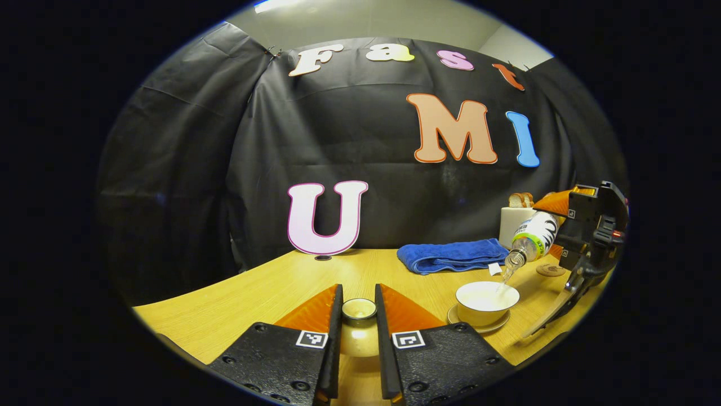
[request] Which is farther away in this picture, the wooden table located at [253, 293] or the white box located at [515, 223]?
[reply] the white box
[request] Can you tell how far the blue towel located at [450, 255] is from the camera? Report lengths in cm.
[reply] 47.4 centimetres
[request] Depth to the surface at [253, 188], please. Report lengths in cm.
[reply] 69.0 centimetres
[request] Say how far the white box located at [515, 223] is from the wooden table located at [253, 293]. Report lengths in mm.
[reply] 802 millimetres
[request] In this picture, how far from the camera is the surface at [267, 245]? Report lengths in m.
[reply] 0.686 metres
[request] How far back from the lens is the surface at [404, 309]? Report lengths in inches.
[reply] 3.4 inches
